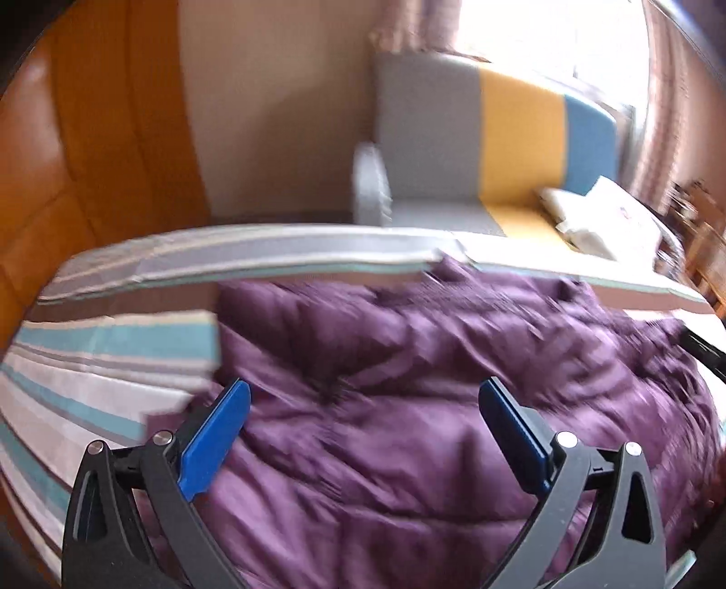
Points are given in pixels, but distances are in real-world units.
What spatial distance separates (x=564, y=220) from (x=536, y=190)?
0.294 meters

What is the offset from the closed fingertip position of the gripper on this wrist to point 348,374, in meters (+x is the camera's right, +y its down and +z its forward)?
(-0.008, 0.008, 0.030)

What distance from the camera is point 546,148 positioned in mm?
762

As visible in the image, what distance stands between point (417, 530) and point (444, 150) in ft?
3.207

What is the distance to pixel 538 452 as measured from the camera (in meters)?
0.060

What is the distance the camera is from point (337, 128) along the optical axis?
3.459ft

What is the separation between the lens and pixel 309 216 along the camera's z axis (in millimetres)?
1305

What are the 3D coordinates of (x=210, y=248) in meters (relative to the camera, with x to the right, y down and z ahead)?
(-0.206, -0.073, 0.336)

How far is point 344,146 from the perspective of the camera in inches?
43.57

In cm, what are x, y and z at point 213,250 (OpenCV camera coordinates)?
(-19.8, -6.9, 33.3)

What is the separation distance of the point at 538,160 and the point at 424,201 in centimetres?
49.5

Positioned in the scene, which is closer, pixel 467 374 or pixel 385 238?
pixel 467 374

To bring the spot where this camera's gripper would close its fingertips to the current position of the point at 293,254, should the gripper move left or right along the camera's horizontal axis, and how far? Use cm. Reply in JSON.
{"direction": "left", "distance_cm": 8.0}

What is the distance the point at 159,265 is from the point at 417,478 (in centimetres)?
40.1

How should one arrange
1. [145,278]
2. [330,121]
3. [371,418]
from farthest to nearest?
[330,121], [145,278], [371,418]

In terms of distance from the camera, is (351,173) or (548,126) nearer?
(548,126)

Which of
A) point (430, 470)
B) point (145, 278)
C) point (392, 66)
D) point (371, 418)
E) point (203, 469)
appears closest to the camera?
point (203, 469)

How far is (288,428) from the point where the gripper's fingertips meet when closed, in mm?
54

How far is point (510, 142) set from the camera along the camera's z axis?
77.0cm

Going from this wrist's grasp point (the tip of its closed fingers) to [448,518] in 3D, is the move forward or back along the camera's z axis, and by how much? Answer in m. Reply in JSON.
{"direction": "back", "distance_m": 0.026}

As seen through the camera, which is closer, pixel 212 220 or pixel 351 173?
pixel 351 173

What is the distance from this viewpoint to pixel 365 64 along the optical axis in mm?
839

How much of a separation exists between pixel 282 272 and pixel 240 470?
0.713 ft

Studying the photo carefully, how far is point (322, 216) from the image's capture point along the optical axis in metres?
1.300

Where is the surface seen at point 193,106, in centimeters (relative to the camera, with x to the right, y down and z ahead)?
(-82.8, -96.0, 93.0)

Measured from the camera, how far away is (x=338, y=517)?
4.23 inches

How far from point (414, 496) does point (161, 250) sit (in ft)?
1.463
